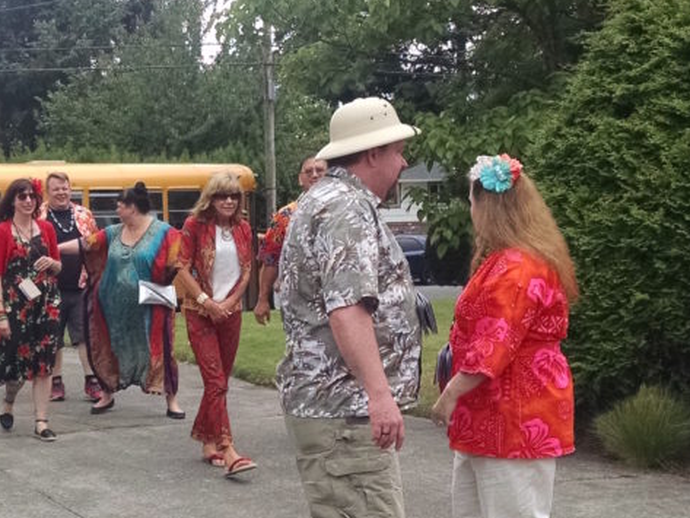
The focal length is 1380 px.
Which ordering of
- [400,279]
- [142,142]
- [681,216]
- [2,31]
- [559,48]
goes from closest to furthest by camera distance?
1. [400,279]
2. [681,216]
3. [559,48]
4. [142,142]
5. [2,31]

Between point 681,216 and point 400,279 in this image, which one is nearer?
point 400,279

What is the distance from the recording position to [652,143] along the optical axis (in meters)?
7.97

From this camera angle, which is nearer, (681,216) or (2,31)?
(681,216)

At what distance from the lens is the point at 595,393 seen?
8156mm

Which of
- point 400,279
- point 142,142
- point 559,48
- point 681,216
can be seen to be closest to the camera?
point 400,279

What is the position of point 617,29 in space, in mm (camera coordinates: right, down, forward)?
(1633, -1372, 8419)

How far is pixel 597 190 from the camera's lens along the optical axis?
811cm

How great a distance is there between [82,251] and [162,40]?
23.2 m

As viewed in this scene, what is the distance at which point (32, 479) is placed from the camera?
7559 millimetres

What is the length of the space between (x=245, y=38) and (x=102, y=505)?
16.4m

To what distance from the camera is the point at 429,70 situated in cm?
2479

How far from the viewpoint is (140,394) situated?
11261 mm

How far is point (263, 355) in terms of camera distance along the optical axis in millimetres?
13404

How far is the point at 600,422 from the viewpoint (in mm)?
7978

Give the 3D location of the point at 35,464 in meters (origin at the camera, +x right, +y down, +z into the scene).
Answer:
(-1.83, 1.21, 8.01)

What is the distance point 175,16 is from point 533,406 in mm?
29396

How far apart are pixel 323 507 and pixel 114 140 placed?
28621mm

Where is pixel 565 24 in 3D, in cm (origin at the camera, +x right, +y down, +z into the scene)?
(291, -310, 1852)

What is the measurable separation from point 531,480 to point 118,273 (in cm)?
546

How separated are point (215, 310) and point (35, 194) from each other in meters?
2.10

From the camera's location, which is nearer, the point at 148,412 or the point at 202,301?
the point at 202,301

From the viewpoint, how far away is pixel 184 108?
3185 cm
